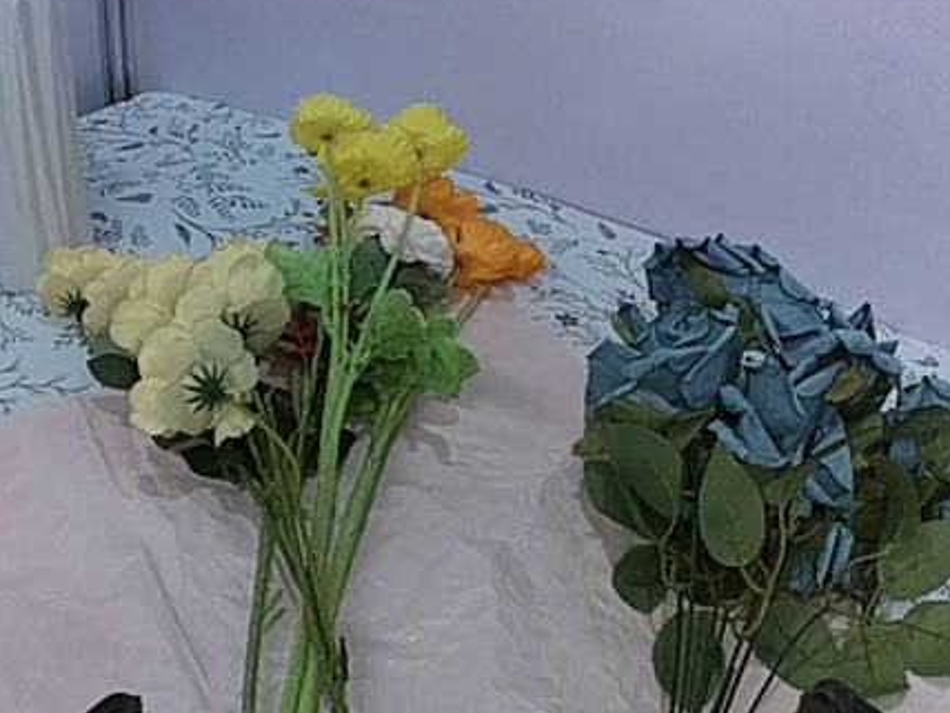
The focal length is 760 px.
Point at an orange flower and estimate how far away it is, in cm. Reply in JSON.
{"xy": [491, 256], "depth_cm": 47.7}
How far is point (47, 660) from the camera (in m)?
0.25
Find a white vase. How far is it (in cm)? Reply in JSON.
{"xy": [3, 14], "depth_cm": 34.1}
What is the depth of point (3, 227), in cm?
41.4
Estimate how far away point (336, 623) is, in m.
0.29
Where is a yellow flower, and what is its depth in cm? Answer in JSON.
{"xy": [322, 118], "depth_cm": 44.2}
